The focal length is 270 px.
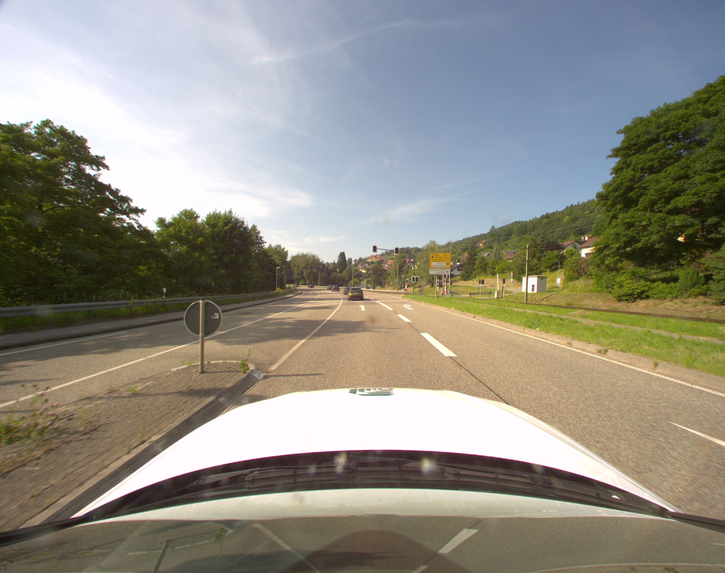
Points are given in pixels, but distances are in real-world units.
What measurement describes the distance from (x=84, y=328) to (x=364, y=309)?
507 inches

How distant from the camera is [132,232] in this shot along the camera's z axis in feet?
71.6

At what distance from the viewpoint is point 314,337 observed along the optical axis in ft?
26.4

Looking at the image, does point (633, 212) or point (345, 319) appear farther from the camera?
point (633, 212)

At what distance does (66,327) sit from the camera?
989 centimetres

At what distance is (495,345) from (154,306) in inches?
643

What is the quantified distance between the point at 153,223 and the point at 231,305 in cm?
1226

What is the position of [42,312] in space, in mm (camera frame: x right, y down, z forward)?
(-11432, 971, 9531)

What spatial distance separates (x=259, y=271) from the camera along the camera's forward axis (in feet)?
170

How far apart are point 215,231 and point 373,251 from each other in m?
18.6

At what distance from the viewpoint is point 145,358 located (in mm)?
5970

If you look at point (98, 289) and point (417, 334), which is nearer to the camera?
point (417, 334)

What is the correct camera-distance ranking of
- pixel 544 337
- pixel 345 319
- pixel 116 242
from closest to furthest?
pixel 544 337 → pixel 345 319 → pixel 116 242

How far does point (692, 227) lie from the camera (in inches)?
809

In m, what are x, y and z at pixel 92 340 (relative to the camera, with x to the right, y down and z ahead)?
(-8.63, 1.71, 8.52)

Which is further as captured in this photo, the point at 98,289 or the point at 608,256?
the point at 608,256

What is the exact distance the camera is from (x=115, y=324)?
11.0 meters

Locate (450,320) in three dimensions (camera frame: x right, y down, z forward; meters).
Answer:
(3.66, 1.54, 11.93)

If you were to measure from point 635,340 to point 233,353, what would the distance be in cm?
935

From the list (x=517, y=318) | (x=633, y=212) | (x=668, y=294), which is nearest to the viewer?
(x=517, y=318)

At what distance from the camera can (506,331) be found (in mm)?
8909

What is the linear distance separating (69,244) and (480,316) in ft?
73.4

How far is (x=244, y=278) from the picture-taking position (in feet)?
107
